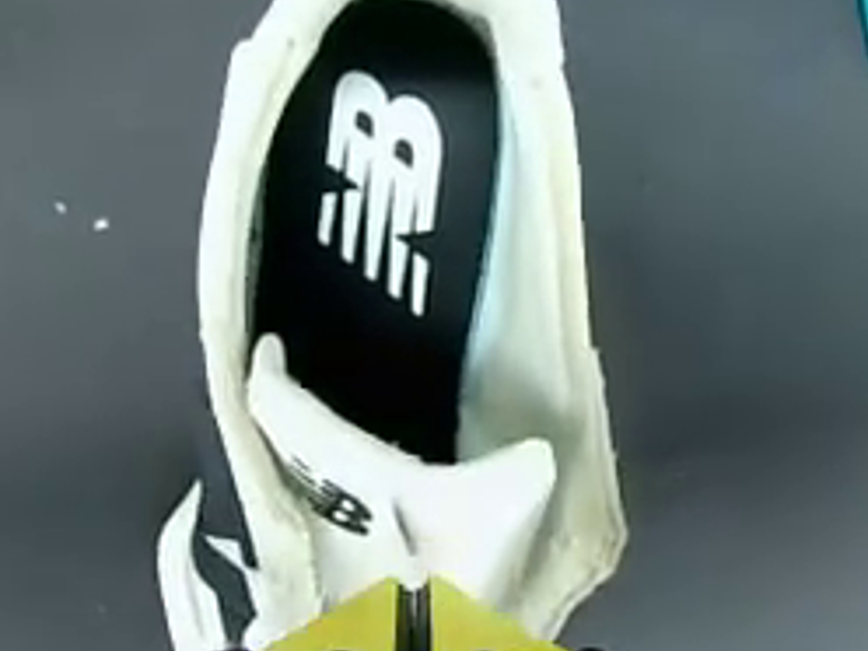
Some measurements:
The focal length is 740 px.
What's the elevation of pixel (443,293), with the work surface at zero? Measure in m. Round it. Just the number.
0.04
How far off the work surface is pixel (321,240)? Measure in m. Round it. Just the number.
0.04
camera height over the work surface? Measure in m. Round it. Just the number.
0.23
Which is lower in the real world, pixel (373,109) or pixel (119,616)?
pixel (119,616)
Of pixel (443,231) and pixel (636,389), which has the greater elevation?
pixel (443,231)
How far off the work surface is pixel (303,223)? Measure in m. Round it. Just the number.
0.04
